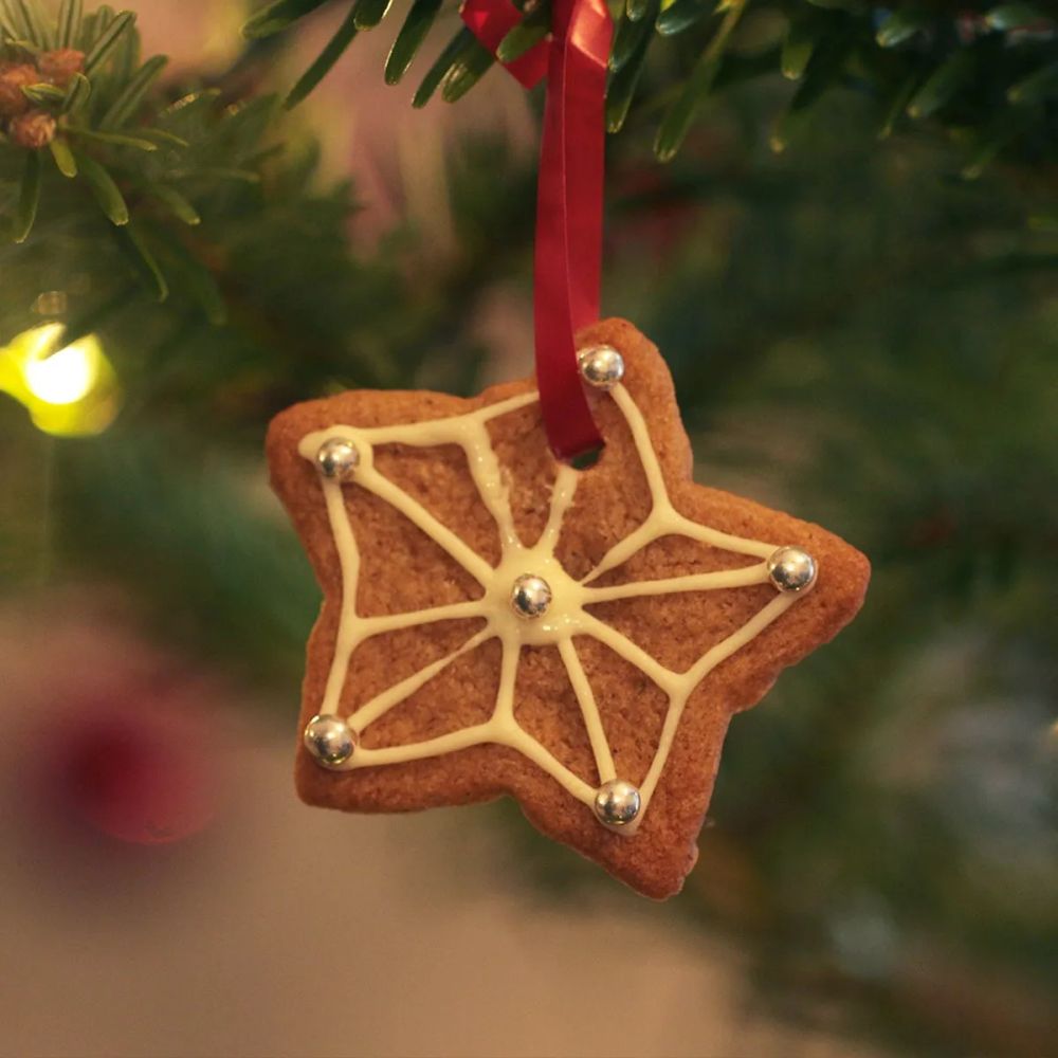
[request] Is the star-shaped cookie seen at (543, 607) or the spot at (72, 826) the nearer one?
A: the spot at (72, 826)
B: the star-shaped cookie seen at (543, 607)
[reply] B
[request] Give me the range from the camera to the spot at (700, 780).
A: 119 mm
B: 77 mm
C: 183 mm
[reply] C
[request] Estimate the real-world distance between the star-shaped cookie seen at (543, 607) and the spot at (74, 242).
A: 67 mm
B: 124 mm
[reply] A
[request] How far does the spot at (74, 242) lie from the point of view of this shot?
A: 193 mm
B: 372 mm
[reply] A
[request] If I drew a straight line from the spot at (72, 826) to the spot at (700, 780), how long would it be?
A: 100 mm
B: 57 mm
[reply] A
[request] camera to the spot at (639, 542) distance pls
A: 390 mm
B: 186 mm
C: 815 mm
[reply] B
